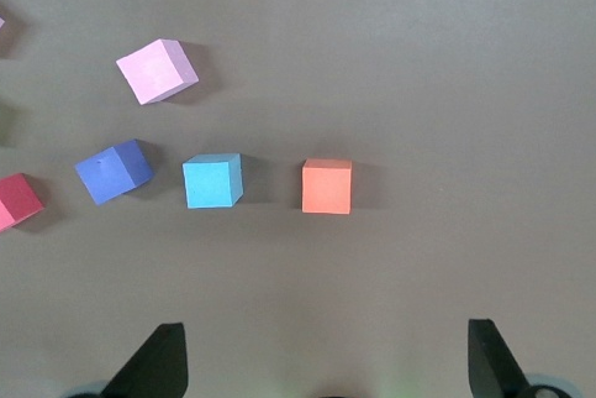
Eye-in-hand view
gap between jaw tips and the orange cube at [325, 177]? ~450 mm
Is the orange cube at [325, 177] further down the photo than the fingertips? no
